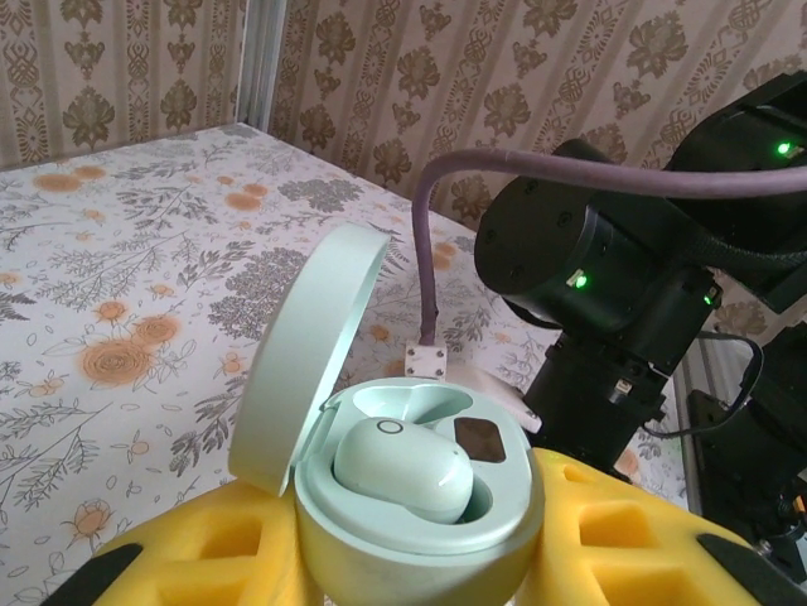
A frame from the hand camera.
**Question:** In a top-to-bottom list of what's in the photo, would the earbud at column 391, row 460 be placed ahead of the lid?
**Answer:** No

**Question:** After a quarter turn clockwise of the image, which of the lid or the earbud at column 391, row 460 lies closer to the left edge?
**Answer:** The earbud

